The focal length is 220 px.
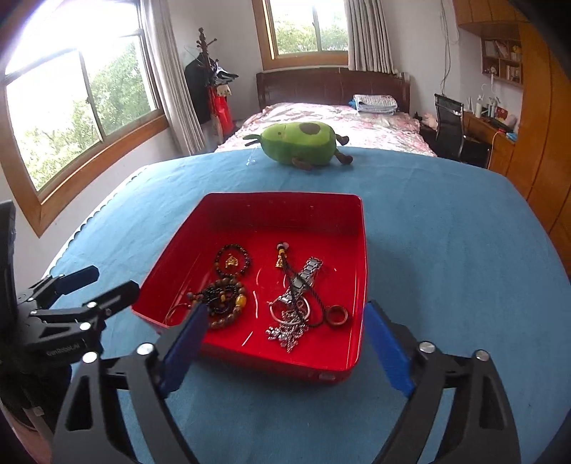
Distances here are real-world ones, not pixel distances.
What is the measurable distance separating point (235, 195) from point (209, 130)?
2166mm

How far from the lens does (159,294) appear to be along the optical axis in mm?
252

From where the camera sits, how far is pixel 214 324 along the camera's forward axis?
24.4cm

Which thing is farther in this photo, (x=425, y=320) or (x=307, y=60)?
(x=307, y=60)

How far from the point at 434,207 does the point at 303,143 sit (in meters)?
0.31

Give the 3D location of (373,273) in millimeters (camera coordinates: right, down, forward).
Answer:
(119, 40, 277)

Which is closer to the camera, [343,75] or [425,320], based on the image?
[425,320]

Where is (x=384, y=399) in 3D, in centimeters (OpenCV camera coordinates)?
(10.2, 15.9, 16.5)

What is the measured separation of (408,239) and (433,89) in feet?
8.81

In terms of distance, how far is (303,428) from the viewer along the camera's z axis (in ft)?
0.52

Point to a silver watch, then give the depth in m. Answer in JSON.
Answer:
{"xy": [307, 273], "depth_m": 0.281}

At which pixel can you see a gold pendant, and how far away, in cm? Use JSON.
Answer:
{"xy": [231, 262], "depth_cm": 31.8}

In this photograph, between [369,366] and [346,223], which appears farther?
[346,223]

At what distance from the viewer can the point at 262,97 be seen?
2.23 m

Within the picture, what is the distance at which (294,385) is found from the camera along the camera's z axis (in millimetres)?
193

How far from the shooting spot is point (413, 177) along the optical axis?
0.43 meters

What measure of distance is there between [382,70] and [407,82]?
0.32 meters

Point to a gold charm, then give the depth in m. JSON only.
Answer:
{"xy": [280, 262], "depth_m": 0.307}

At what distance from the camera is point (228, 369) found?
21.1cm

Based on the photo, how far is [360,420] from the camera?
15.4 cm

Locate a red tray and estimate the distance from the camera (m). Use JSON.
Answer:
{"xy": [278, 195], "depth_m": 0.320}

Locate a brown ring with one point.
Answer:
(337, 324)
